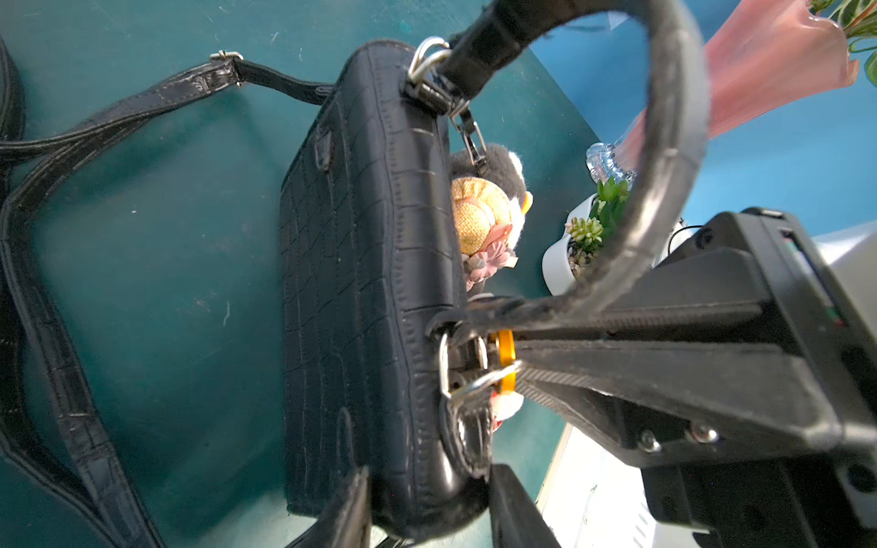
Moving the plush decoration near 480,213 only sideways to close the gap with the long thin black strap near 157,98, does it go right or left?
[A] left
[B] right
A
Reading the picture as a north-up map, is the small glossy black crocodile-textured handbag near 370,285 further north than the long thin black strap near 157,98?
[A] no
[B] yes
A
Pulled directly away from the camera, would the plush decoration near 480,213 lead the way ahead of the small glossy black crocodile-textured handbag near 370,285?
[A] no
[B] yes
B
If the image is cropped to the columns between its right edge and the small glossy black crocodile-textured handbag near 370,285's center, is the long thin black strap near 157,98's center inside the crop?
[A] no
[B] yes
A
